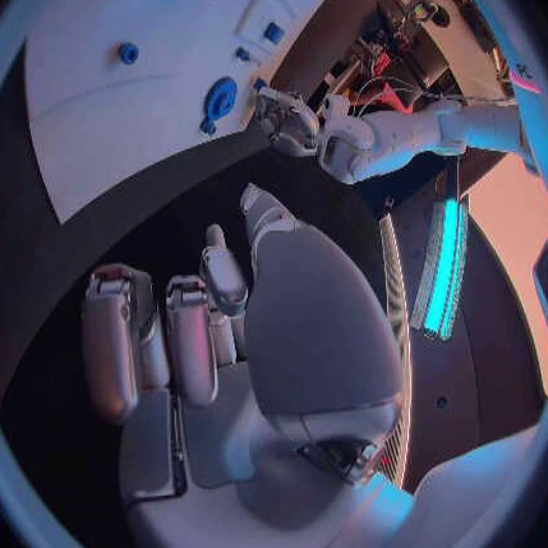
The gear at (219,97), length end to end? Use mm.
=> 80 millimeters
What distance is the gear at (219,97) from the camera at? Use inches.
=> 8.2 inches
